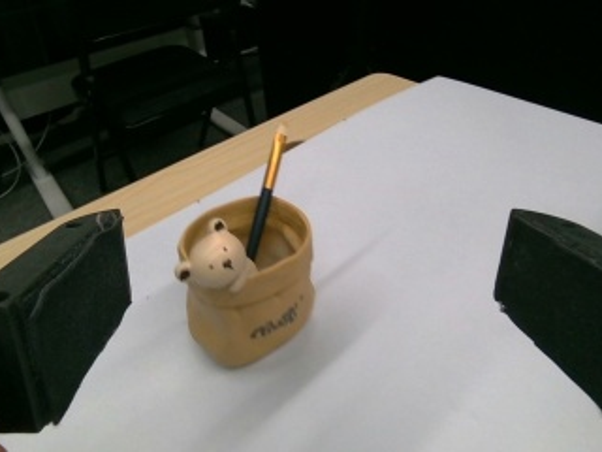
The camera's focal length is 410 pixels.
> How far does pixel (529, 388) lie from the point of view of this shot? Answer in inches. Reply in plain English.
Around 9.6 in.
> For this image, determine the depth of pixel (174, 55). Answer in inches. Reply in plain English.
It's 50.7 in away.
> Determine whether pixel (599, 296) is located at a distance greater than 1 in from the camera.
Yes
> Compute the depth of pixel (83, 179) in camera coordinates. Answer in inches. Reply in plain English.
Pixel (83, 179) sits about 61.0 in away.
> What's the camera's distance to pixel (514, 290)? Answer in inches. Reply in plain English.
Pixel (514, 290) sits about 3.5 in away.
